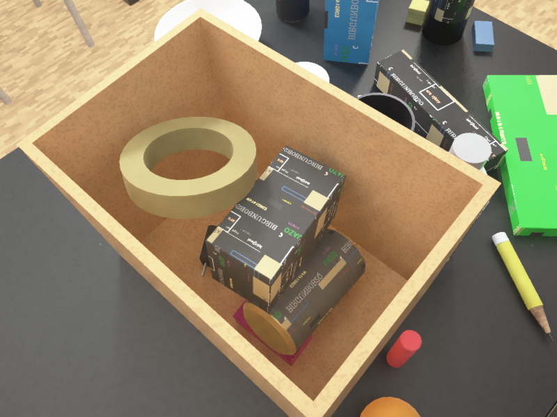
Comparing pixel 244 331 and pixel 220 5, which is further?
pixel 220 5

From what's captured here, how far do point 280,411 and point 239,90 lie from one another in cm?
32.6

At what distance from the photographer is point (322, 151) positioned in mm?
434

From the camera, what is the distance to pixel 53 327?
1.668ft

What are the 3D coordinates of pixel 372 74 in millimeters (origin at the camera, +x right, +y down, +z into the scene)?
(137, -196, 662)

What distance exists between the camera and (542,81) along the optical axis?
0.608 m

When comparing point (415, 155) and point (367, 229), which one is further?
point (367, 229)

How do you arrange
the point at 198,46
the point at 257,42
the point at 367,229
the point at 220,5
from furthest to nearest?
1. the point at 220,5
2. the point at 367,229
3. the point at 198,46
4. the point at 257,42

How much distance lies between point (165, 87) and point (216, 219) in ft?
0.602

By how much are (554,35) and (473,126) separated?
4.743 feet

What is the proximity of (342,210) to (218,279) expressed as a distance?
16.1 cm

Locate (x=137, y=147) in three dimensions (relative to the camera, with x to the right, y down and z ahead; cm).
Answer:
(-12.2, -5.2, 39.2)

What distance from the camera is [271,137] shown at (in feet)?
1.602

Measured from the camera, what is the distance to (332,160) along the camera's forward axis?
433mm

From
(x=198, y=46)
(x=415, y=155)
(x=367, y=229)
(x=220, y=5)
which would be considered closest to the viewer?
(x=415, y=155)

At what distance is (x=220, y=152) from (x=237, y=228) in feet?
0.302

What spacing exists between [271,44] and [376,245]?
1.239 feet

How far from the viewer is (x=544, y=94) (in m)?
0.597

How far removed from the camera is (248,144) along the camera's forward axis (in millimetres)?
395

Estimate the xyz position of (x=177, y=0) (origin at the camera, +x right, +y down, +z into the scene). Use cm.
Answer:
(-42.0, -86.5, 188.8)

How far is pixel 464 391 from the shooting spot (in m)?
0.451

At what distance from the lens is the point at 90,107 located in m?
0.377

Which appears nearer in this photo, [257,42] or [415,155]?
[415,155]
